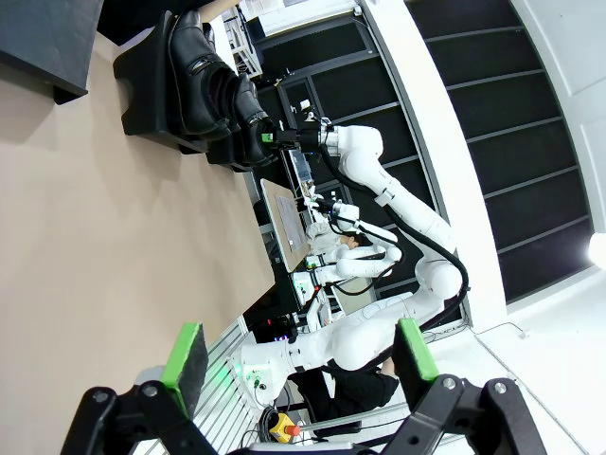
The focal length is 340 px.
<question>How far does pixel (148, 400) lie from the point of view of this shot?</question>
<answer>about 10 cm</answer>
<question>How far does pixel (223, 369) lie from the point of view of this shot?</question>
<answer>about 89 cm</answer>
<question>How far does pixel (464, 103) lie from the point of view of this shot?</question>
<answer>about 440 cm</answer>
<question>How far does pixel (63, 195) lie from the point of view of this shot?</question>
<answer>about 34 cm</answer>
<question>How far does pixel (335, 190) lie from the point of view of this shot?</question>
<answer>about 541 cm</answer>
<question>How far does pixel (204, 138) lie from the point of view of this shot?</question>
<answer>about 63 cm</answer>
